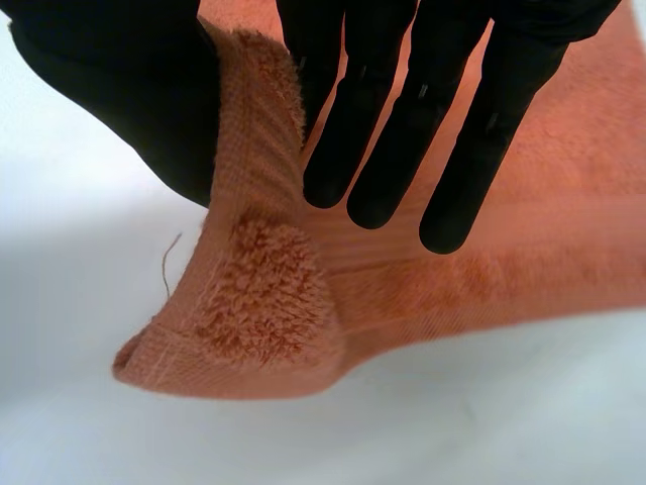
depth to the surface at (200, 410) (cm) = 23.5
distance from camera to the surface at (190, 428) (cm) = 23.4
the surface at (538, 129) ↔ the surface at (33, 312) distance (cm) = 32.8
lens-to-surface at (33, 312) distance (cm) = 24.0
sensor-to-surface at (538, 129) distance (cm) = 24.3
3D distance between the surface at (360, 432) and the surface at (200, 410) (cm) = 9.6
